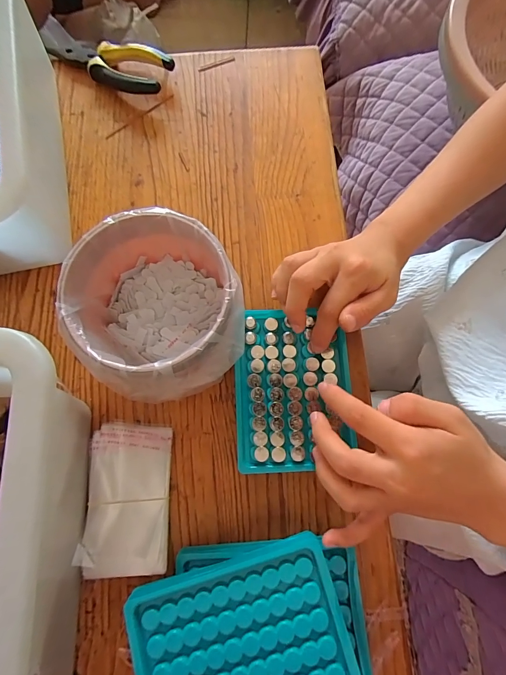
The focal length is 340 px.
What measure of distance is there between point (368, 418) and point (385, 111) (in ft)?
1.661

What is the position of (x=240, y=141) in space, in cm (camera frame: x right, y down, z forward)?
(-1.3, -20.3, 34.8)

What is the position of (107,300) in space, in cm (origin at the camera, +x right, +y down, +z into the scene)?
(-12.3, -3.1, 28.4)

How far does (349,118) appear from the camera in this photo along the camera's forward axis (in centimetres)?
59.1

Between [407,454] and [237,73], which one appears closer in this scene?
[407,454]

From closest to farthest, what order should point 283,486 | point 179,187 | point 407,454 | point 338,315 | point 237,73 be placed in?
point 407,454, point 338,315, point 283,486, point 179,187, point 237,73

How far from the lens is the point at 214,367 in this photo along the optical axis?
243mm

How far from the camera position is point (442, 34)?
1.211ft

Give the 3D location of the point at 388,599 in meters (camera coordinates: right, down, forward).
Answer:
(0.103, 0.200, 0.256)

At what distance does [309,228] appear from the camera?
0.329 metres

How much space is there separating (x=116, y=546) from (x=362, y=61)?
747 millimetres

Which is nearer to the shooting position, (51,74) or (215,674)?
(215,674)

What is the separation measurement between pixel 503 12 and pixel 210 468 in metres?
0.634

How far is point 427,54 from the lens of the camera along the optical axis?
20.23 inches

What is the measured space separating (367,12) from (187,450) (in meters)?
0.710

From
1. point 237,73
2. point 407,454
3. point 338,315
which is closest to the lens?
point 407,454

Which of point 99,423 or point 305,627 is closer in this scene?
point 305,627

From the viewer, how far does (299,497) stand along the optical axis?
273mm

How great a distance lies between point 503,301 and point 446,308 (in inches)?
1.76

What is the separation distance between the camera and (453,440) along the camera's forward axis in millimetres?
208

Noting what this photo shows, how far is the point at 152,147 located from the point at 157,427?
0.282 metres

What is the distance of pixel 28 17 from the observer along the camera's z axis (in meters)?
0.316

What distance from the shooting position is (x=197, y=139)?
1.141 feet
